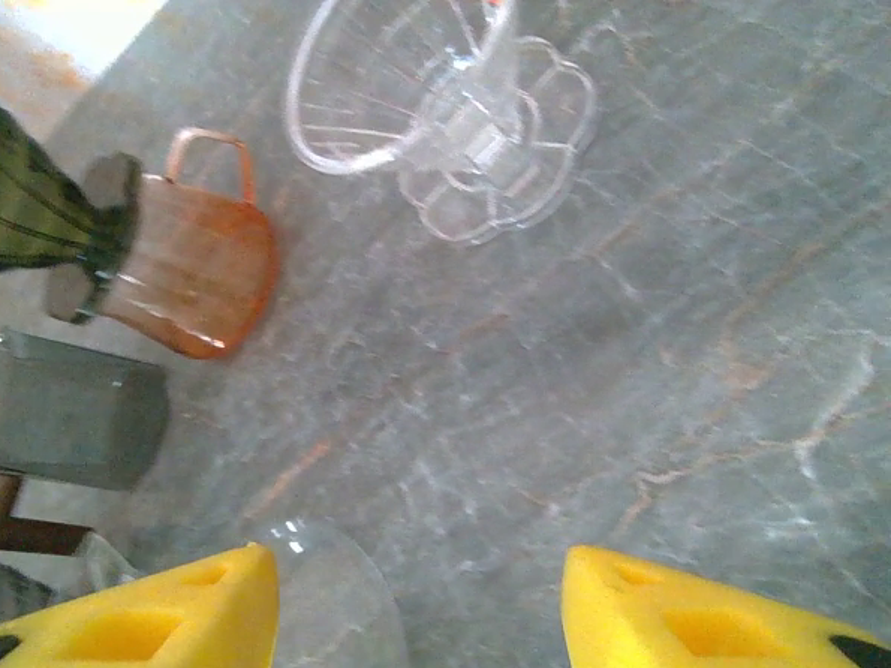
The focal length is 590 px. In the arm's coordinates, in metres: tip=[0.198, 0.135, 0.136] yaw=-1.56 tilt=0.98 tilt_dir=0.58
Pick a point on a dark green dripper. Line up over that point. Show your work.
Dark green dripper: at (8, 210)
Where the gripper would land: (666, 559)
Error right in the picture ≈ -0.211 m
Error up in the picture ≈ 0.141 m
Picture right, in the arm's axes = (cos(yaw), sin(yaw)) = (cos(-1.56), sin(-1.56)) = (0.011, -1.000)
Picture up, in the arm's axes = (-sin(yaw), cos(yaw)) = (1.000, 0.011)
Move = error right × picture right + error up × picture up = -0.211 × (0.011, -1.000) + 0.141 × (1.000, 0.011) = (0.139, 0.213) m
New position = tip + move = (0.198, 0.135) + (0.139, 0.213) = (0.337, 0.348) m
Distance to move = √(0.139² + 0.213²) = 0.254 m
Lined up before moving (within 0.02 m)? 0.254 ≥ 0.02, so no
